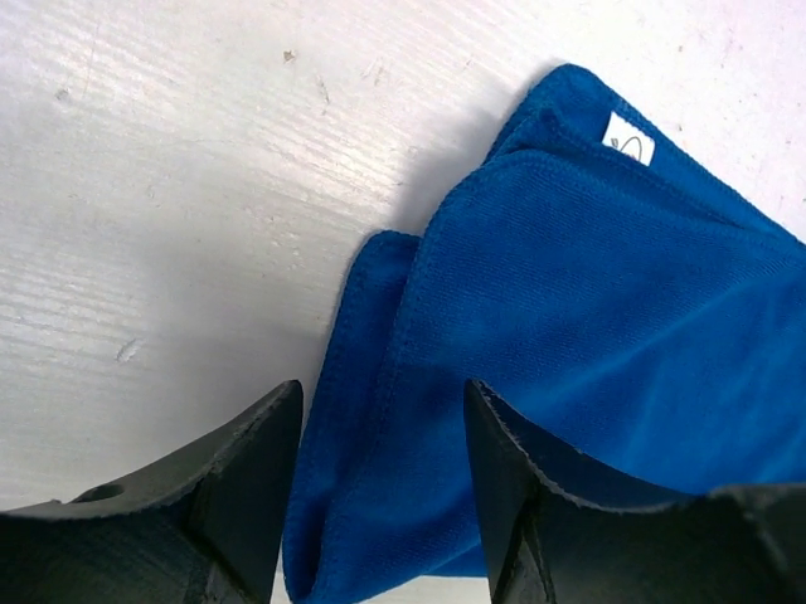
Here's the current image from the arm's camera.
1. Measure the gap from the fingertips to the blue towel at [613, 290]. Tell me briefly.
0.094 metres in a straight line.
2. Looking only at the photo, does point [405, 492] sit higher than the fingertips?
No.
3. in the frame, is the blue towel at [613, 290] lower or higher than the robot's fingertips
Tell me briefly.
In the frame, the blue towel at [613, 290] appears higher than the robot's fingertips.
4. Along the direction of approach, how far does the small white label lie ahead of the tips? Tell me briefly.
0.078 metres in the pointing direction.
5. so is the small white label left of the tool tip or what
No
